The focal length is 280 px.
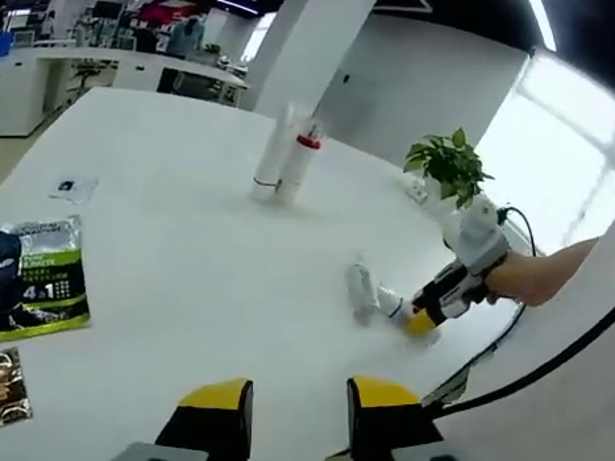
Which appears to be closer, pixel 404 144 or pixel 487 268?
pixel 487 268

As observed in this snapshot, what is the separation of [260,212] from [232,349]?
0.844ft

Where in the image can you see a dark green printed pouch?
(37, 277)

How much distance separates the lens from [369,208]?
2.338 ft

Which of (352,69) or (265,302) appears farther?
(352,69)

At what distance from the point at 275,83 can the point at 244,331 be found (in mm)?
2804

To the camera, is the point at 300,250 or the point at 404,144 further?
the point at 404,144

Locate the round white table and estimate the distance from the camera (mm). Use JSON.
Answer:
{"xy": [178, 196], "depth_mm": 378}

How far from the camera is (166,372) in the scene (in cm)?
17.7

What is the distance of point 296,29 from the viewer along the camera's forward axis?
221.8 cm

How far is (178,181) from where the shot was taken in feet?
1.354

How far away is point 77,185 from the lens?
287mm

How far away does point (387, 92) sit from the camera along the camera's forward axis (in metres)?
2.961

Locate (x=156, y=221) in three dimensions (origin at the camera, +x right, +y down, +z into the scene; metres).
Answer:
(-0.188, -0.014, 0.311)

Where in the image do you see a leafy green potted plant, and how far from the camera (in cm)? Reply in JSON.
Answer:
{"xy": [451, 166], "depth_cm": 99.2}

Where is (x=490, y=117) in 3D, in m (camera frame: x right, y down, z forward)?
(1.743, -1.107, 2.080)

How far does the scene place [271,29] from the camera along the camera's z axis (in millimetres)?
2495

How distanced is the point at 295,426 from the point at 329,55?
122.68 inches

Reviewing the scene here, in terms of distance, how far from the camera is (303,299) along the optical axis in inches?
12.73

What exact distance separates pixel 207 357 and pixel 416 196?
1063mm
